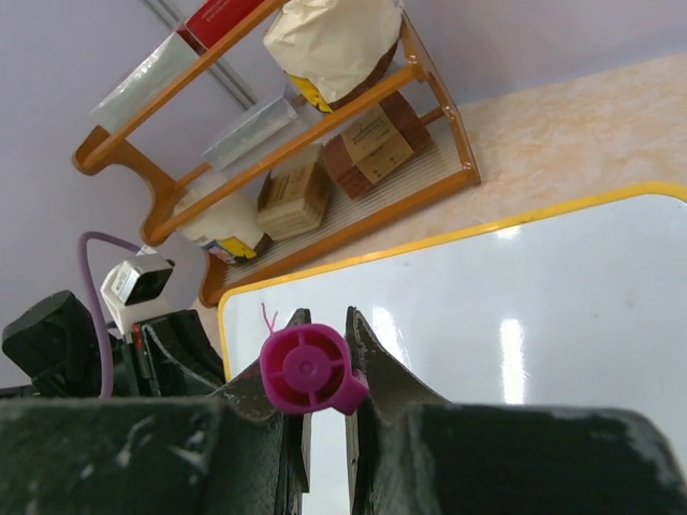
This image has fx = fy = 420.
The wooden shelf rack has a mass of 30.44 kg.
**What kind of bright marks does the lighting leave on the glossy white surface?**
Bright reflected glare streaks

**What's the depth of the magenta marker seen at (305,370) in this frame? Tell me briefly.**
75mm, roughly.

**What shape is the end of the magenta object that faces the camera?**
The end facing the camera is round.

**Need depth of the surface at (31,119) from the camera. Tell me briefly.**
Around 646mm.

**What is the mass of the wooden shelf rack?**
The wooden shelf rack has a mass of 30.44 kg.

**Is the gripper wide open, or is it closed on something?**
The gripper is closed on an object.

